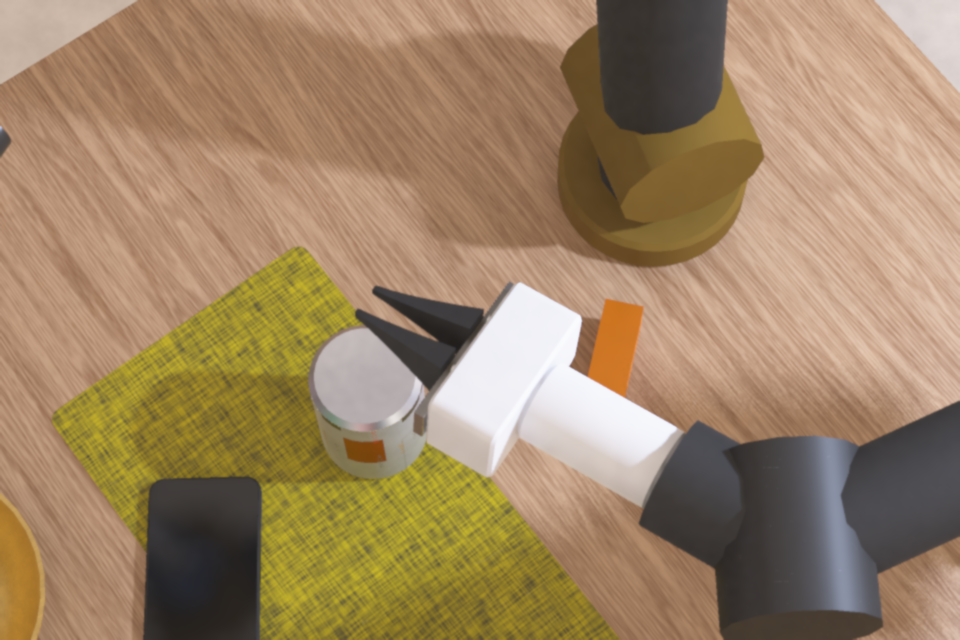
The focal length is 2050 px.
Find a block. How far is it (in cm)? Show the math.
Position in the image: (616, 345)
Endpoints: (595, 343), (634, 352)
Size in the image = √((634 - 595)² + (352 - 343)²) = 40 px
True size ≈ 2.7 cm
Distance = focal length × true size / size in the image = 2050 × 2.7 / 40 = 138.4 cm
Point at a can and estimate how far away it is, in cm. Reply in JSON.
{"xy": [365, 404], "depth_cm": 132.1}
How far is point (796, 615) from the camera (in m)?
0.959
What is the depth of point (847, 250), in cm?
147.7
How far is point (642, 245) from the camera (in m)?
1.444
